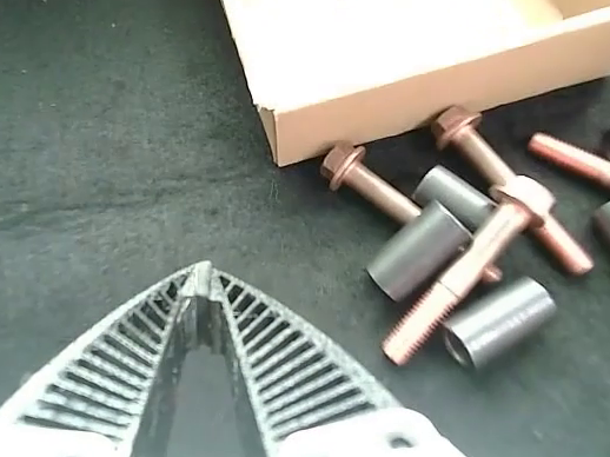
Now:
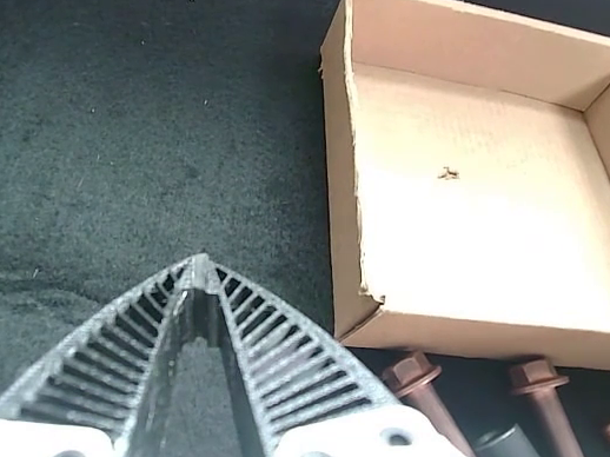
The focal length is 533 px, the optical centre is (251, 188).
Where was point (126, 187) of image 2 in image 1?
[71, 118]
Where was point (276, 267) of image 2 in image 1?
[212, 130]
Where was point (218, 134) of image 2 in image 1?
[132, 47]
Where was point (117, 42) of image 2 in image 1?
[22, 9]
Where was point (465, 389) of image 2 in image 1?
[395, 158]
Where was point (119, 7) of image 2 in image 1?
out of view
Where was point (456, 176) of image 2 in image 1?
out of view
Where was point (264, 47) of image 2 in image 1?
out of view
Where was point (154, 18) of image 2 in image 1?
out of view
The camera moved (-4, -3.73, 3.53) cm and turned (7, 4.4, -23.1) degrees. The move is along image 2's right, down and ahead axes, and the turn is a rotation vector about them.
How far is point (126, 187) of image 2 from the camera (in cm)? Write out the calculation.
Same point in image 1: (71, 118)
Lens distortion: small
Corrected for the turn = (71, 118) rotated by (-7, -4.4, 23.1) degrees = (58, 107)
Shift in y = 107 - 187 = -80 px
Pixels from centre = 107 - 188 = -81 px
Depth = (focal length * move down - pixels from centre * move ahead) / shift = (533 * (-3.73) - (-81) * 3.53) / (-80) = (-1988.09 - (-285.93)) / (-80) = -1702.16 / (-80) = 21.3 cm
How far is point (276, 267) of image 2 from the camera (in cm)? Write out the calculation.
Same point in image 1: (212, 130)
Lens distortion: small
Corrected for the turn = (212, 130) rotated by (-7, -4.4, 23.1) degrees = (185, 175)
Shift in y = 175 - 267 = -92 px
Pixels from centre = 175 - 188 = -13 px
Depth = (focal length * move down - pixels from centre * move ahead) / shift = (533 * (-3.73) - (-13) * 3.53) / (-92) = (-1988.09 - (-45.89)) / (-92) = -1942.2 / (-92) = 21.1 cm
